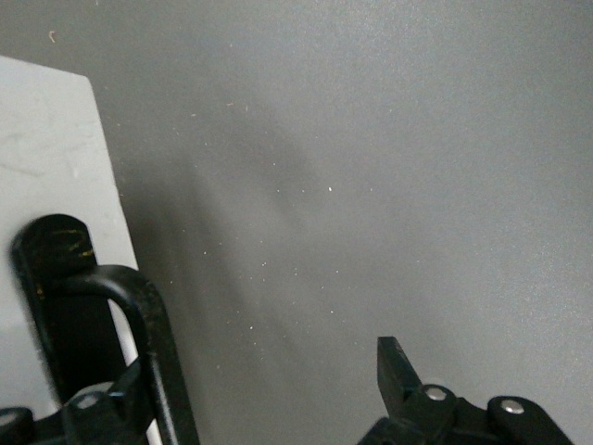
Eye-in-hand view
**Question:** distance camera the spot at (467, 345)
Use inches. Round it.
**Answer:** approx. 11 inches

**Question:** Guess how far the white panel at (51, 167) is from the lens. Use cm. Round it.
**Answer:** approx. 14 centimeters

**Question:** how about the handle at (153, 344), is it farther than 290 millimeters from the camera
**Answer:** nope

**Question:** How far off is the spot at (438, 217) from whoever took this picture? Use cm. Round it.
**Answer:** approx. 25 centimeters

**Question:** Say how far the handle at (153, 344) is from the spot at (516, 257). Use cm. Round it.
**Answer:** approx. 24 centimeters

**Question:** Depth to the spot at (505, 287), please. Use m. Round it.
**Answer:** approx. 0.26 meters

